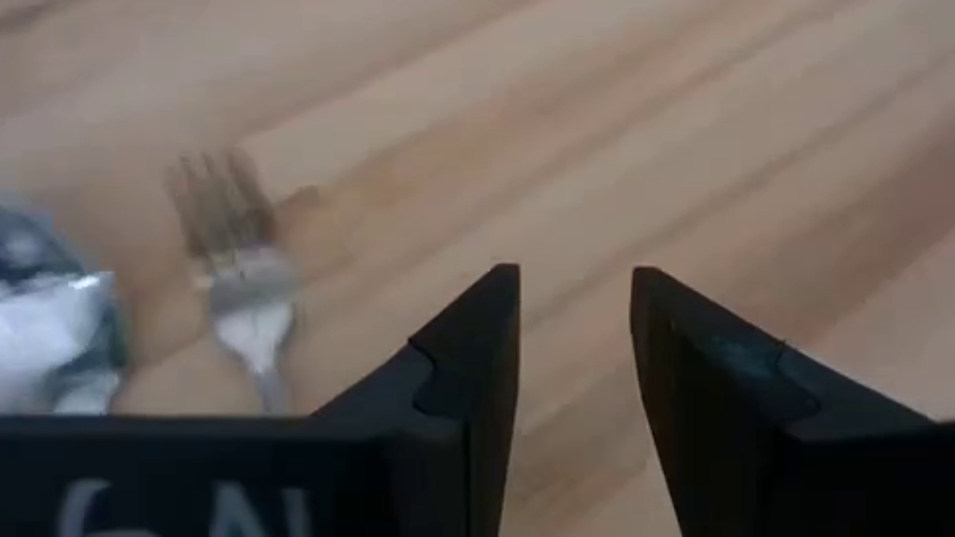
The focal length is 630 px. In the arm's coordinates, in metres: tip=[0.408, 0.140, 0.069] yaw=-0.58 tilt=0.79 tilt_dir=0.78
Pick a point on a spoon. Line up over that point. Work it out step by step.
Spoon: pixel (4, 313)
Spot straight below the gripper: (509, 366)
Gap right in the picture ~ -0.121 m
Gap up in the picture ~ 0.006 m
Picture right, in the arm's axes = (cos(yaw), sin(yaw)) = (cos(-0.58), sin(-0.58)) = (0.836, -0.548)
Picture up, in the arm's axes = (-sin(yaw), cos(yaw)) = (0.548, 0.836)
Move = gap right * picture right + gap up * picture up = -0.121 * (0.836, -0.548) + 0.006 * (0.548, 0.836) = (-0.098, 0.071) m
New position = tip + move = (0.408, 0.140) + (-0.098, 0.071) = (0.310, 0.211) m
Distance to move = sqrt((-0.098)**2 + 0.071**2) = 0.121 m
Lined up already (within 0.02 m)? 0.121 >= 0.02, so no
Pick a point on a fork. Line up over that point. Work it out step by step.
Fork: pixel (233, 252)
Spot straight below the gripper: (509, 366)
Gap right in the picture ~ -0.078 m
Gap up in the picture ~ 0.028 m
Picture right, in the arm's axes = (cos(yaw), sin(yaw)) = (cos(-0.58), sin(-0.58)) = (0.836, -0.548)
Picture up, in the arm's axes = (-sin(yaw), cos(yaw)) = (0.548, 0.836)
Move = gap right * picture right + gap up * picture up = -0.078 * (0.836, -0.548) + 0.028 * (0.548, 0.836) = (-0.050, 0.066) m
New position = tip + move = (0.408, 0.140) + (-0.050, 0.066) = (0.358, 0.206) m
Distance to move = sqrt((-0.050)**2 + 0.066**2) = 0.083 m
Lined up already (within 0.02 m)? 0.083 >= 0.02, so no
